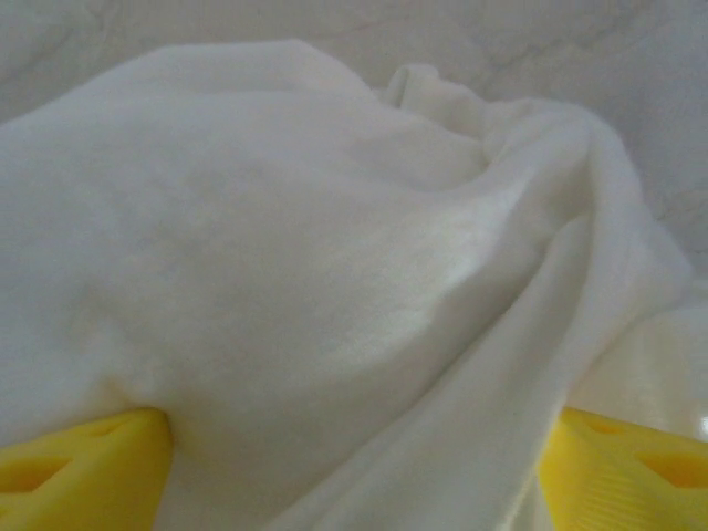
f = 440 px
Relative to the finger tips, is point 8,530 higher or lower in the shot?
lower
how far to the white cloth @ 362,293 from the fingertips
31 mm
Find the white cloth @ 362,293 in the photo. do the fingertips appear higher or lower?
lower
